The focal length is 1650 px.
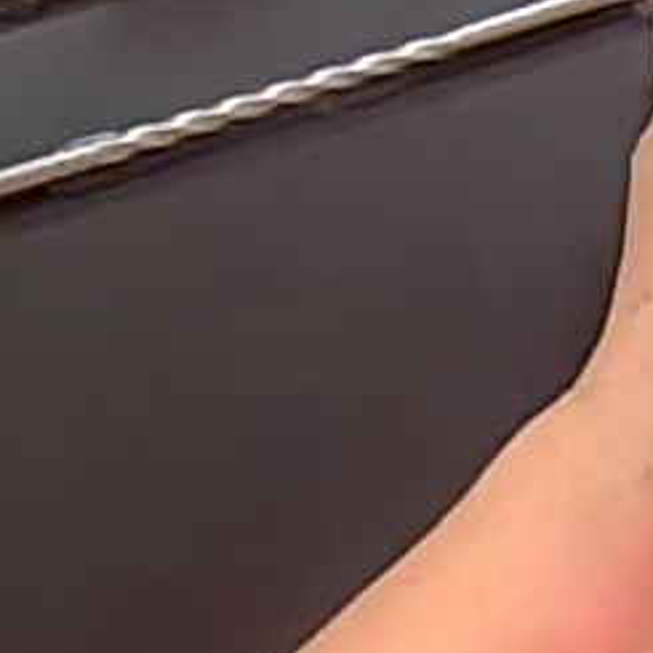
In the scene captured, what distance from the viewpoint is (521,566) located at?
0.809ft

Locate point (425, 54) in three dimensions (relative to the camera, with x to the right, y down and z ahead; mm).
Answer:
(21, -58, 346)

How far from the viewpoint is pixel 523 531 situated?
0.251 meters

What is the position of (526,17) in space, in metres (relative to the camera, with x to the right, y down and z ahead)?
(0.043, -0.067, 0.350)

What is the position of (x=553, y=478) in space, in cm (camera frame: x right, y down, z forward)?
(3.5, 2.3, 25.5)

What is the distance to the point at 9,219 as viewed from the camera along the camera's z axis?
341 mm

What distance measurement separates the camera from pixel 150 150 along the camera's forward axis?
13.34 inches

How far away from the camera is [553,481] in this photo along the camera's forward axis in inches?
10.01

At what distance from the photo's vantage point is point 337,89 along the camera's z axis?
34.4cm

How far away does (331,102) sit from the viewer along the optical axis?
345mm

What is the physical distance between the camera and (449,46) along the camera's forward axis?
0.347 m

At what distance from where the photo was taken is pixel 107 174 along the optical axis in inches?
13.31
